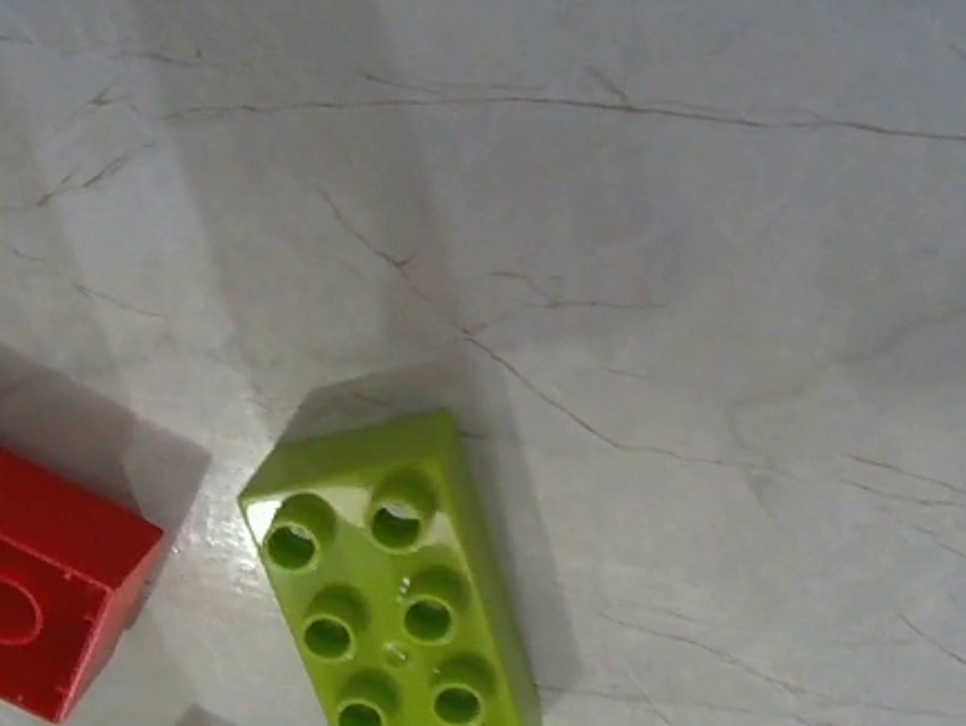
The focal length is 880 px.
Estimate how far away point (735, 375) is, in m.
0.134
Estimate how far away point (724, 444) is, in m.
0.138
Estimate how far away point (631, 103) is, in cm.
12.0
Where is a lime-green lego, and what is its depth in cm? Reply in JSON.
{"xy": [366, 520], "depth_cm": 12.4}
